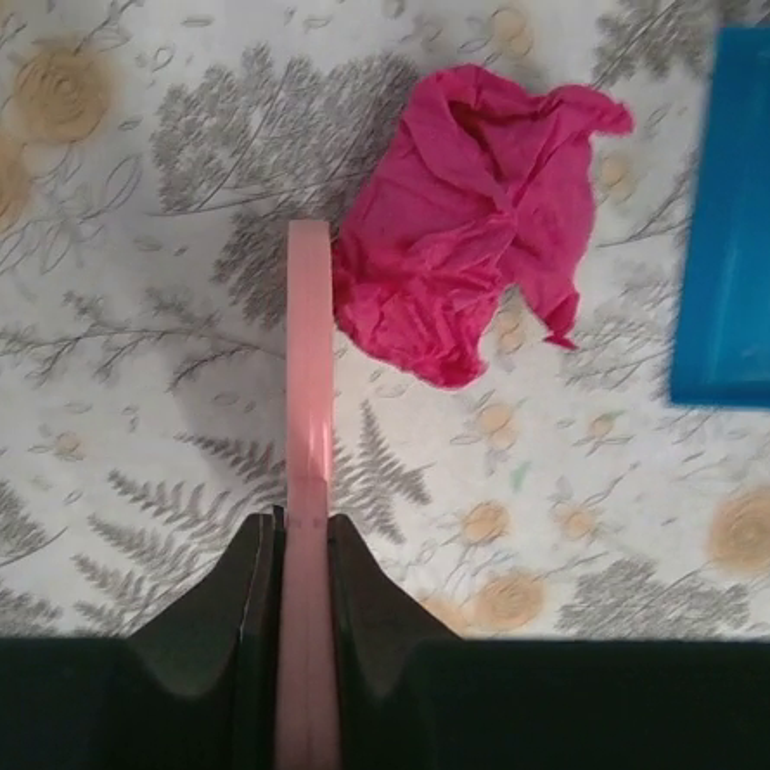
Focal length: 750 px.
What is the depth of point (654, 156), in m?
0.252
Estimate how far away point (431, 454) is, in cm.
28.2
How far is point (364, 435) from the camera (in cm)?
27.7
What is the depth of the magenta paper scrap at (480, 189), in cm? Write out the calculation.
Actual span ~ 9.2 cm
Endpoints: (429, 383), (510, 81)
Span in the image = sqrt((510 - 429)**2 + (383 - 81)**2) = 313 px
Depth = focal length * actual span / span in the image = 750 * 9.2 / 313 = 22.0 cm
